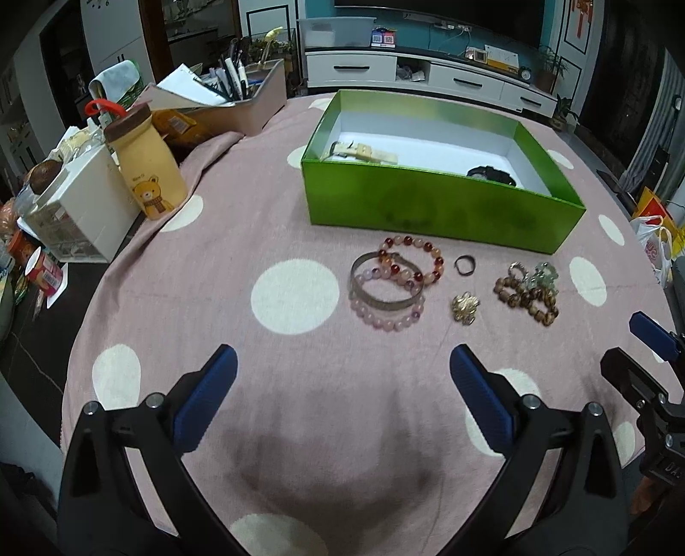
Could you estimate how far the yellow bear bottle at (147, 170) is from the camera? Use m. 0.221 metres.
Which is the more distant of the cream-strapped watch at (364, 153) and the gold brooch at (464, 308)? The cream-strapped watch.
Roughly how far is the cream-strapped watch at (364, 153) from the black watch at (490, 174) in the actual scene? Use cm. 18.5 centimetres.
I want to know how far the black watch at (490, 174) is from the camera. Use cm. 28.6 centimetres.
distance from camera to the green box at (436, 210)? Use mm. 214 millimetres.
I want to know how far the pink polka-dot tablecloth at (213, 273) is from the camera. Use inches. 8.7 inches.
